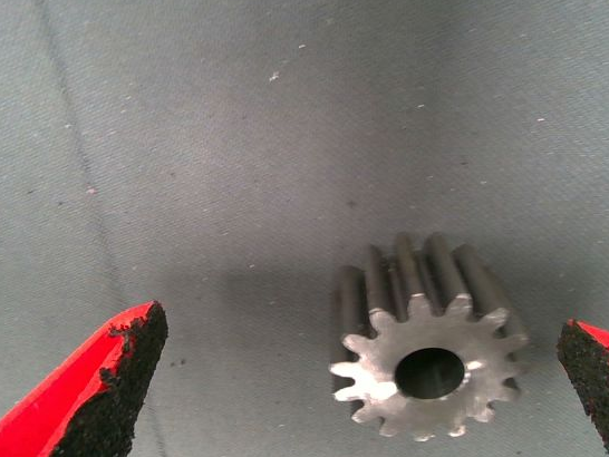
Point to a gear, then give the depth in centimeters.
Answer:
[428, 369], 9.3 centimeters

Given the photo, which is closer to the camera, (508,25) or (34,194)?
(508,25)

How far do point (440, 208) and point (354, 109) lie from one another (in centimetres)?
3.0

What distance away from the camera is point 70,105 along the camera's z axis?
9.1 centimetres

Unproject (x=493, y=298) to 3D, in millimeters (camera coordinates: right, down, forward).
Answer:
(37, 14, 83)

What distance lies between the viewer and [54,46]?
8.6 centimetres

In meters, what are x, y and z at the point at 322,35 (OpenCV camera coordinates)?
(0.004, -0.037, 0.082)

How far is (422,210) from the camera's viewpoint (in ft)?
0.322

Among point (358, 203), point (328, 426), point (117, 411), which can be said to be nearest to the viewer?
point (117, 411)

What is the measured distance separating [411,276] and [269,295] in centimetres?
4.0

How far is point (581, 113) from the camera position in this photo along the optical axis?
0.283 feet

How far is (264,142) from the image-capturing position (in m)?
0.092

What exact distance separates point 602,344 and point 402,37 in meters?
0.070

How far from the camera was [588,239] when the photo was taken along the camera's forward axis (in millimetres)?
99

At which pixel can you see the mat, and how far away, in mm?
[296,118], 89 mm

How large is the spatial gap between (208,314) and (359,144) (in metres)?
0.059

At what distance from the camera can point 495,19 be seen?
0.079 metres

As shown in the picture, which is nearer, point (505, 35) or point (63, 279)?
point (505, 35)

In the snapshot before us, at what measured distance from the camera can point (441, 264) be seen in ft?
0.297
